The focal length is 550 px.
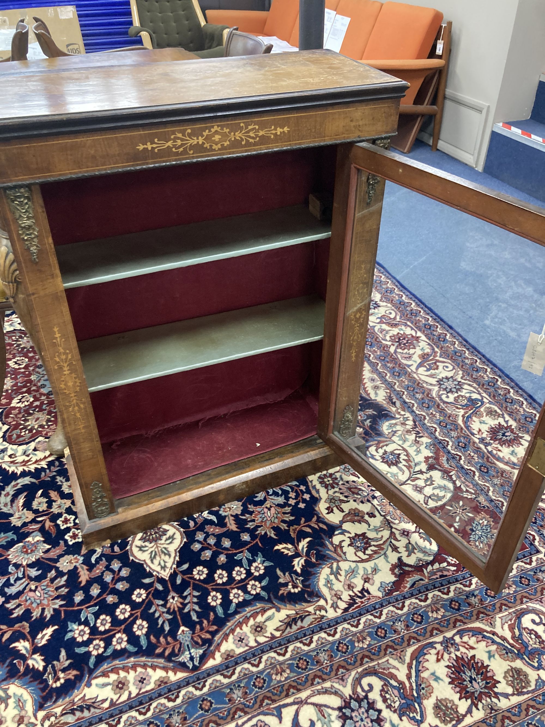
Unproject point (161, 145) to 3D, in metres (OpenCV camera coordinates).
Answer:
(-0.25, -0.49, 1.23)

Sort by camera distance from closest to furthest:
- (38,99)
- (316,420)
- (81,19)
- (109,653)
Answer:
(38,99) → (109,653) → (316,420) → (81,19)

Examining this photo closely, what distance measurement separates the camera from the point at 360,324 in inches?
68.0

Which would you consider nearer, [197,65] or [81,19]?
[197,65]

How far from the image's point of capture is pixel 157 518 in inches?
70.7

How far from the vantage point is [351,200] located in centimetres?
149

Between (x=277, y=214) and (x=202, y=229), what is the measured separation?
0.83 ft

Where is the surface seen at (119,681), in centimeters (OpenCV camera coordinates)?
(-40, 82, 142)

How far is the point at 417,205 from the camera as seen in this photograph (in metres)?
3.94

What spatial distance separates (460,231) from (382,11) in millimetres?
2592

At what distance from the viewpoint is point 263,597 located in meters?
1.61

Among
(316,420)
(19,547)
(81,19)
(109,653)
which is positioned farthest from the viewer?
(81,19)

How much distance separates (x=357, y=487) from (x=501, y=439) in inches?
20.6

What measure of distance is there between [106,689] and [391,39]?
5.00 metres

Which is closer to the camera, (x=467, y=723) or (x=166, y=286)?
(x=467, y=723)

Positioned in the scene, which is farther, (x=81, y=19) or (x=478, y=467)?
(x=81, y=19)

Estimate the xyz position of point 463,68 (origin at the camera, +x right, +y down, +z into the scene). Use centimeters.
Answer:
(149, -232, 430)

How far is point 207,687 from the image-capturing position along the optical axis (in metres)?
1.41

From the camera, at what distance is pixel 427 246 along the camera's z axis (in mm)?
3428

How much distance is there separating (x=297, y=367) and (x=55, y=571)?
110 centimetres

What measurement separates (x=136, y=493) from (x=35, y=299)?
777 millimetres

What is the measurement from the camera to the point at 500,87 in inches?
157

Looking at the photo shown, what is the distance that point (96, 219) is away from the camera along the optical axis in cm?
154
